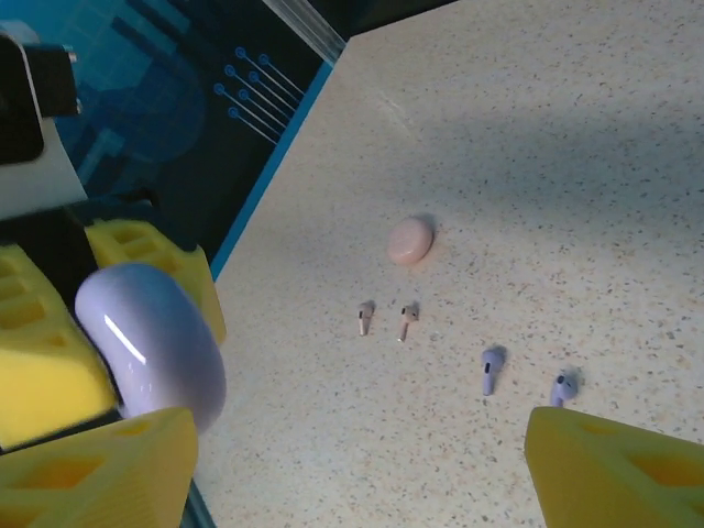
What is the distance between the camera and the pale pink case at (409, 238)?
0.412 meters
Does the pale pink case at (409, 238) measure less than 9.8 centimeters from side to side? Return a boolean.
true
